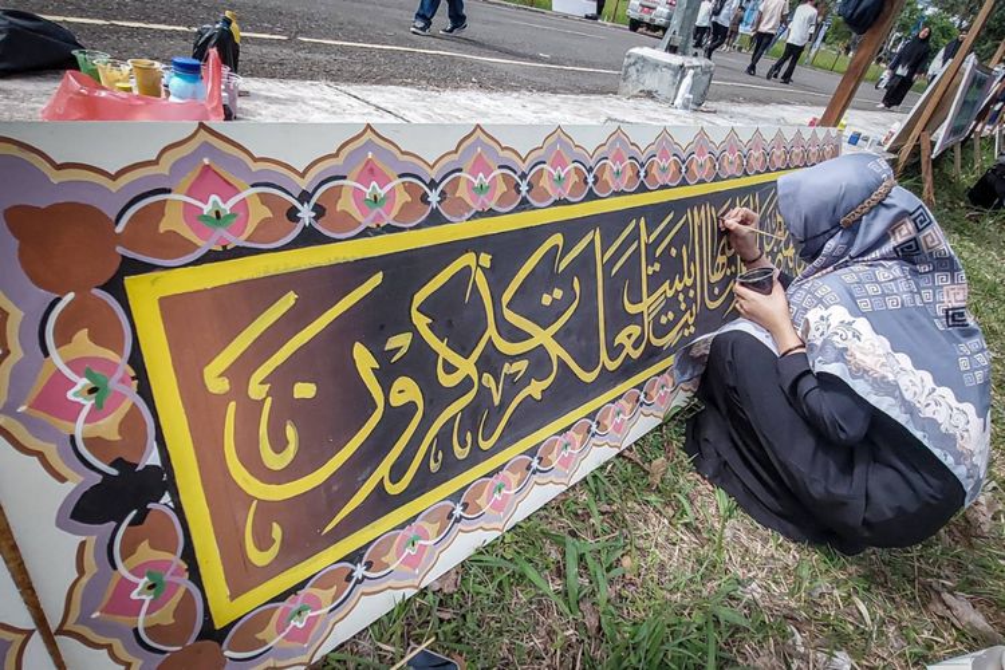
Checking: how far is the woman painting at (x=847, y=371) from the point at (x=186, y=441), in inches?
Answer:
Around 48.8 inches, point to point.
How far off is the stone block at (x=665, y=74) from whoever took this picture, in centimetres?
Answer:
Its depth is about 323.4 centimetres.
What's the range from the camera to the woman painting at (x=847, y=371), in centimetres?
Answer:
Roughly 130.6 centimetres.
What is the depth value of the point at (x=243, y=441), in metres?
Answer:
0.951 metres, roughly.
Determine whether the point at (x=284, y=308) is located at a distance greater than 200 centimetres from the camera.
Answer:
no
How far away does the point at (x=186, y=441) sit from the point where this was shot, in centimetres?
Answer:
I'd say 90.8 centimetres.
